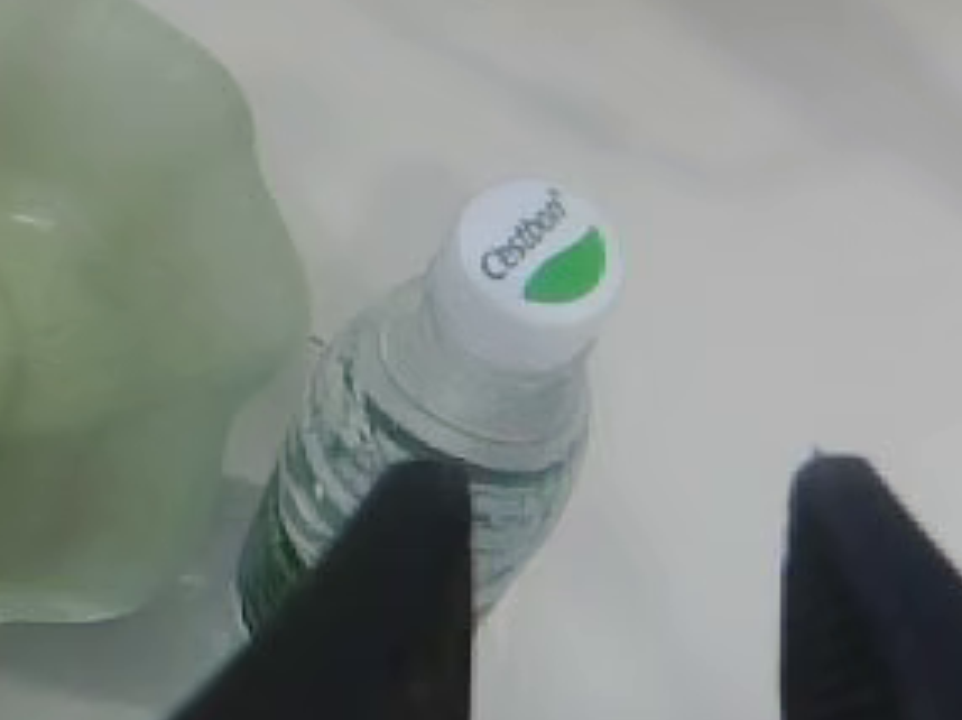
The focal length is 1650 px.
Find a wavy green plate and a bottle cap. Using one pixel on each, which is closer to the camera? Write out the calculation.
Wavy green plate: pixel (85, 284), depth ≈ 44.7 cm
Bottle cap: pixel (526, 267), depth ≈ 28.4 cm
Compare the depths: 28.4 < 44.7
Closer to the camera: bottle cap
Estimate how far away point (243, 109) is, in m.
0.442
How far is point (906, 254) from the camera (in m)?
0.557
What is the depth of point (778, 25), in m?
0.605
